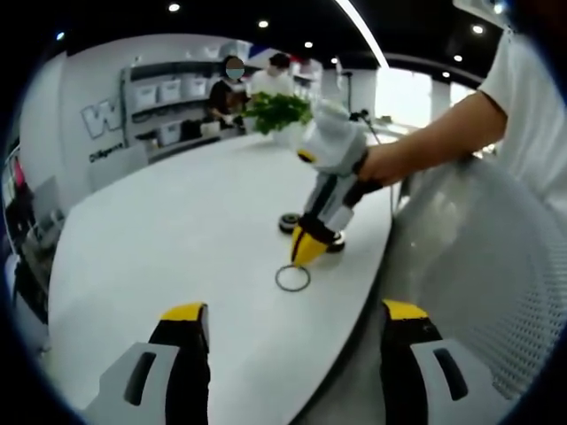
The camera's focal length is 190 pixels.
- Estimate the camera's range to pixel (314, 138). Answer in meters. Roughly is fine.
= 0.19
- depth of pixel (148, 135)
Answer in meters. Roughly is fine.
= 1.82
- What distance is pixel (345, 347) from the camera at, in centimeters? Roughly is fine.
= 16
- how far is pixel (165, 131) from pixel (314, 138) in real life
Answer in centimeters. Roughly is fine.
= 242
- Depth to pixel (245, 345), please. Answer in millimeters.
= 156
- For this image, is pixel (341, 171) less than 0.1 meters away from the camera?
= No
